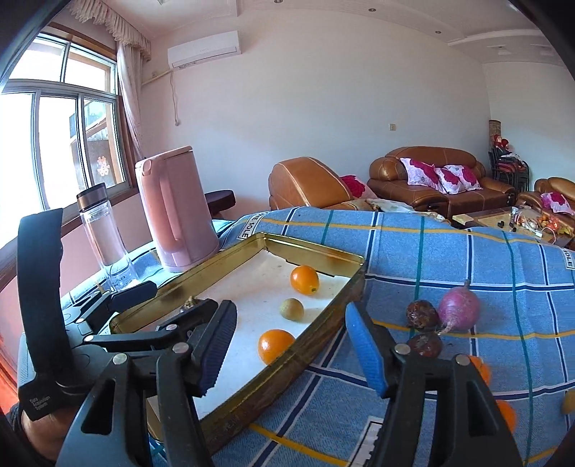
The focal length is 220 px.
width of the small round yellow-green fruit at (290, 308) in scene: 28 mm
the small round yellow-green fruit at (290, 308) depth value: 239 mm
the orange at (274, 342) distance from viewpoint: 179 mm
